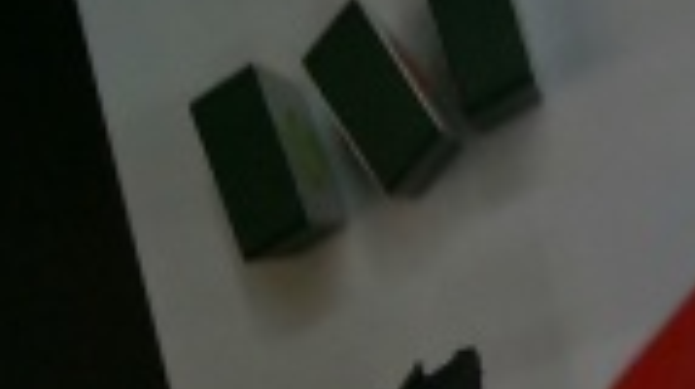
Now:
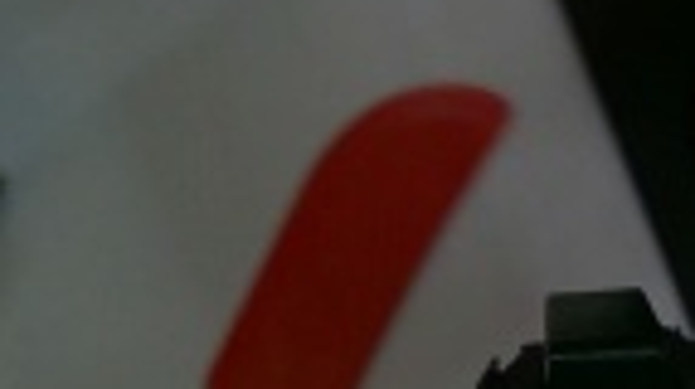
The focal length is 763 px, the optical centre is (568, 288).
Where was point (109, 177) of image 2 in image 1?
[562, 180]
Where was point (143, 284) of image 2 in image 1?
[571, 286]
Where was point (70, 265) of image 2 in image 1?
[508, 248]
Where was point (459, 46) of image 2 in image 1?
out of view
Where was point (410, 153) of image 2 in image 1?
out of view
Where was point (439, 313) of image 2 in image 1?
out of view
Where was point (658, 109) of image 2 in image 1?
out of view
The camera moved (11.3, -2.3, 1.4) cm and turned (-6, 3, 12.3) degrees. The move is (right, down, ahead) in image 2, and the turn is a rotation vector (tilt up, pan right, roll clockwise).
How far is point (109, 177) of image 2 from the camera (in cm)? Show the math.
In image 1: (562, 180)
Lens distortion: small, but non-square pixels can throw off triangulation
Depth ~ 22.2 cm
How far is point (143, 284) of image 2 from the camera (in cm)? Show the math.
In image 1: (571, 286)
Lens distortion: small
Corrected for the turn = (571, 286) rotated by (6, -3, -12.3) degrees = (522, 210)
Parallax in x = 522 - 143 = 379 px
Pixels from centre = 522 - 568 = -46 px
Depth = (focal length * move right - pixels from centre * move ahead) / parallax = (763 * 11.3 - (-46) * 1.4) / 379 = (8621.9 - (-64.4)) / 379 = 8686.3 / 379 = 22.9 cm
